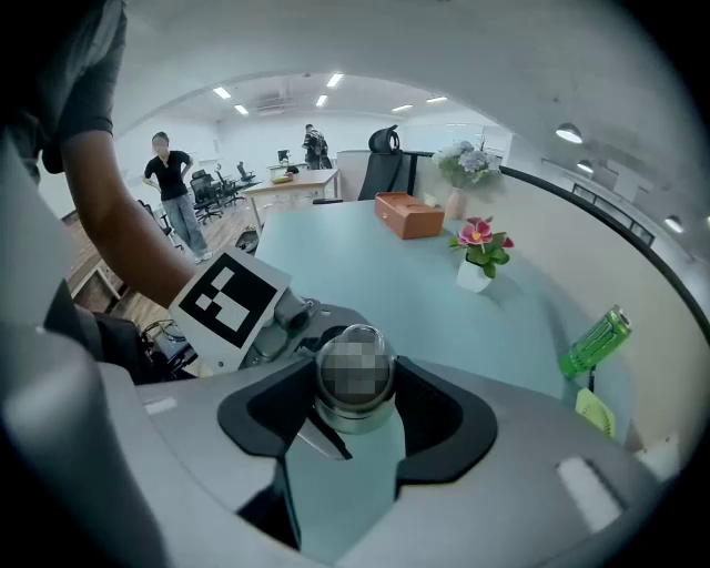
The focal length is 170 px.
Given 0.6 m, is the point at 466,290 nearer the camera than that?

Yes

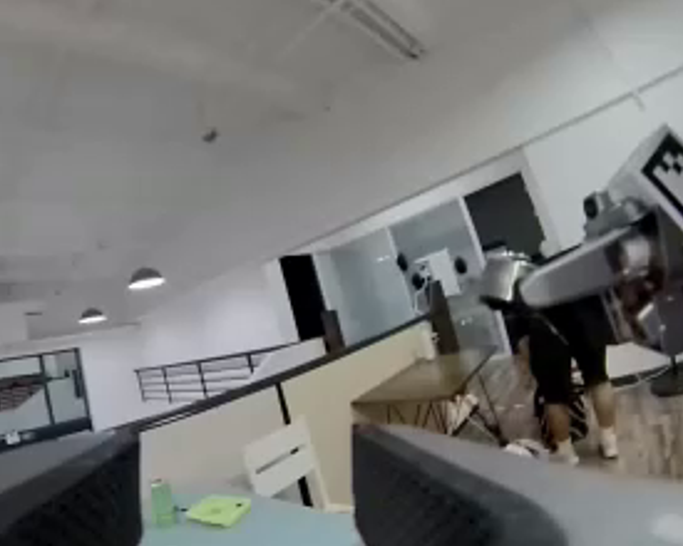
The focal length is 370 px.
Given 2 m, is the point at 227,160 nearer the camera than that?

No

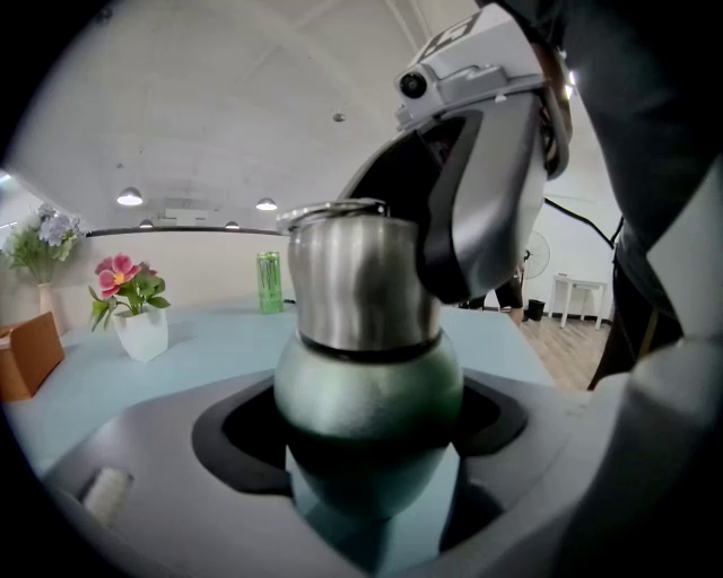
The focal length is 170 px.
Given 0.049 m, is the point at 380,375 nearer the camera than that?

No

